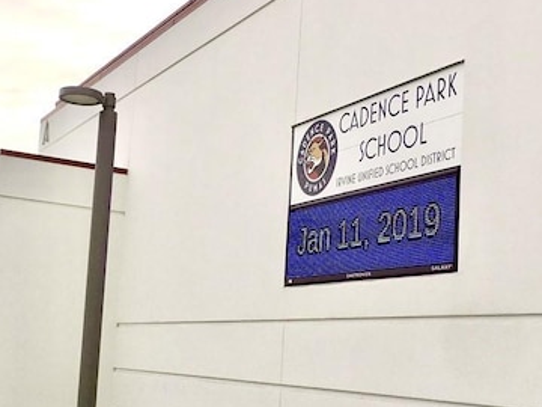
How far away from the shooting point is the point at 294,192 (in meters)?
11.0

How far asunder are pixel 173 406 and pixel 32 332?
310cm

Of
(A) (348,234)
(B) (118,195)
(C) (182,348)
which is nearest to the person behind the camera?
(A) (348,234)

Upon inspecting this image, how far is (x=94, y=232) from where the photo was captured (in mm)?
10000

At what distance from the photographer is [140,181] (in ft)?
50.9

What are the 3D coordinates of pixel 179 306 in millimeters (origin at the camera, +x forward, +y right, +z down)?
(13384, -1404, 1592)

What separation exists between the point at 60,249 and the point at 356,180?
6.91 m

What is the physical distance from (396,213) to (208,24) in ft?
19.7

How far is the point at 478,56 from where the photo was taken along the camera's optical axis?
8579 mm

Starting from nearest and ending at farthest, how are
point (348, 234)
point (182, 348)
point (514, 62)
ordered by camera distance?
point (514, 62), point (348, 234), point (182, 348)

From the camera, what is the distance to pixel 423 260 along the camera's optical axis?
881 centimetres

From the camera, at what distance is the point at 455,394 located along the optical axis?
8.18m

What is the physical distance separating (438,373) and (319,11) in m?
4.94

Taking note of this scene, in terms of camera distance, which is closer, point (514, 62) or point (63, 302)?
point (514, 62)

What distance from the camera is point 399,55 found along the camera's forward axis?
9.60 m

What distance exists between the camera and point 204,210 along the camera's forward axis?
1313 cm

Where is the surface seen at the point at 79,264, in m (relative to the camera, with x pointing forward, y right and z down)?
(15.16, -3.38, 1.07)

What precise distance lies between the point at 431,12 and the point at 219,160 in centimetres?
459

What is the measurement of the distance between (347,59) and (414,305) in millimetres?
3174

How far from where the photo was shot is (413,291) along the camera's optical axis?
29.2 ft

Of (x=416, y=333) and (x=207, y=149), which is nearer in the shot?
(x=416, y=333)

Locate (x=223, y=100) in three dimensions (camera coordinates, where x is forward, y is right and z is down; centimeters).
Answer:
(1313, -71, -154)

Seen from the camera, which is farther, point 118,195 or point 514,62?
point 118,195
